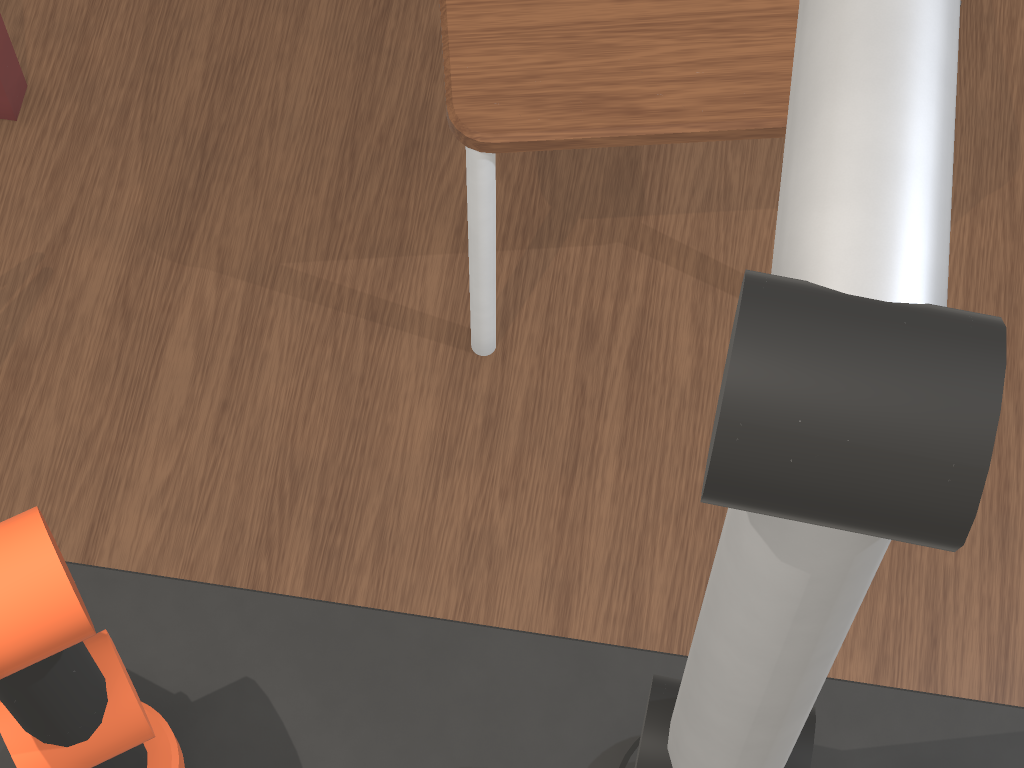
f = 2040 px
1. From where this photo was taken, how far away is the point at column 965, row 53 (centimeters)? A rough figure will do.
Roughly 245 centimetres.
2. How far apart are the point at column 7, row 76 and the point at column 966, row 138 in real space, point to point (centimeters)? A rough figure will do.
Roughly 112 centimetres.
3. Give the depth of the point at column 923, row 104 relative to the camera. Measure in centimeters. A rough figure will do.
Roughly 83 centimetres.
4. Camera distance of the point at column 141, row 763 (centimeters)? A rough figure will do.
Roughly 130 centimetres.
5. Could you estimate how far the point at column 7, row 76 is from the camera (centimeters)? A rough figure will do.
Roughly 234 centimetres.
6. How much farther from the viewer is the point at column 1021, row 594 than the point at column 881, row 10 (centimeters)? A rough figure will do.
Roughly 131 centimetres.
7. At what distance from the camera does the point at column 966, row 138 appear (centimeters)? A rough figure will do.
Roughly 240 centimetres.
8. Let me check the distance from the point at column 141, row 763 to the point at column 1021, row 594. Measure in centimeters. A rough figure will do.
Roughly 116 centimetres.
